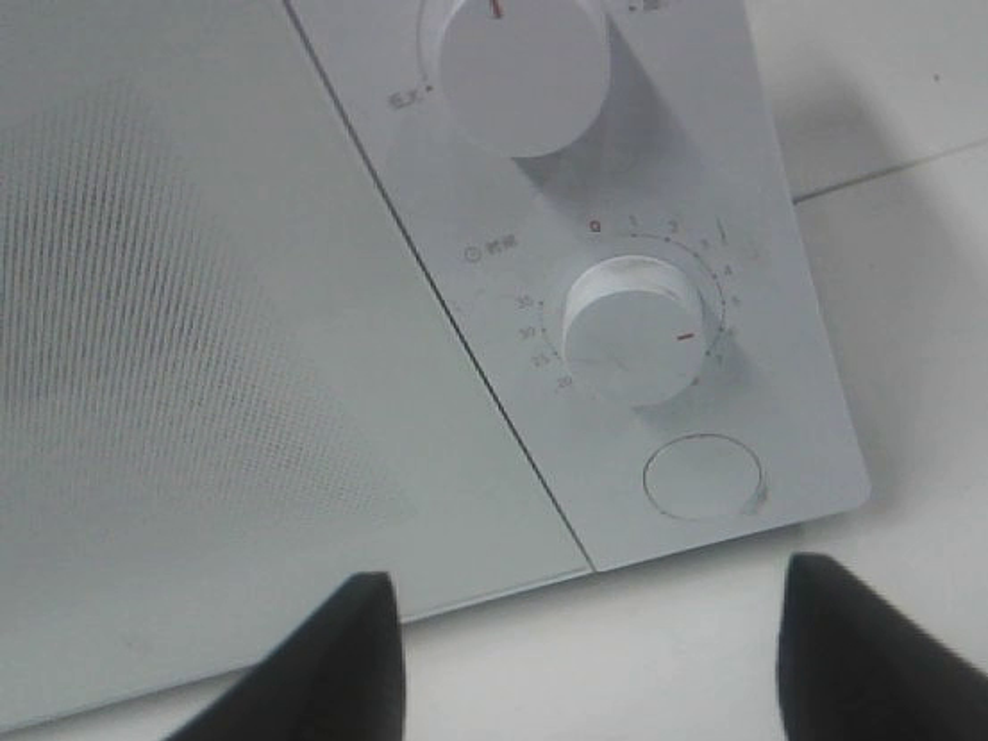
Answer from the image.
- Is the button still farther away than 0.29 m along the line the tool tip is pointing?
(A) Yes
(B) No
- (B)
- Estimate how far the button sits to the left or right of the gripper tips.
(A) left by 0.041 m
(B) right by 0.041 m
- (B)
